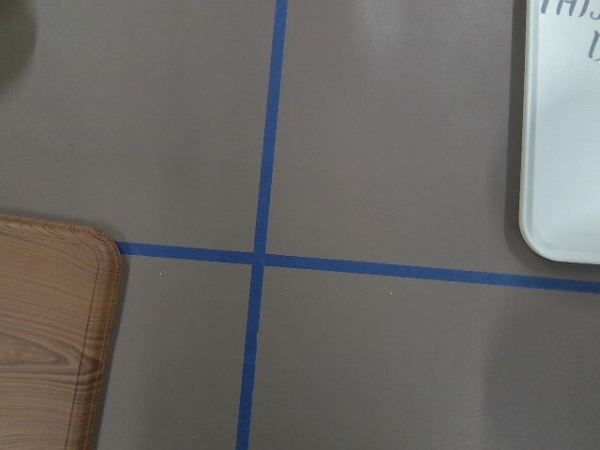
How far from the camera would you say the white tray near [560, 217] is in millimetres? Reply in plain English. The white tray near [560, 217] lies at roughly 374 millimetres from the camera.
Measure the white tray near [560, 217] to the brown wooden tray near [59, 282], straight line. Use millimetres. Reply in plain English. The real-world distance between the white tray near [560, 217] and the brown wooden tray near [59, 282] is approximately 415 millimetres.
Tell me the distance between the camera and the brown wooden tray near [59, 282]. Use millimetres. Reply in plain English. The brown wooden tray near [59, 282] has a depth from the camera of 338 millimetres.
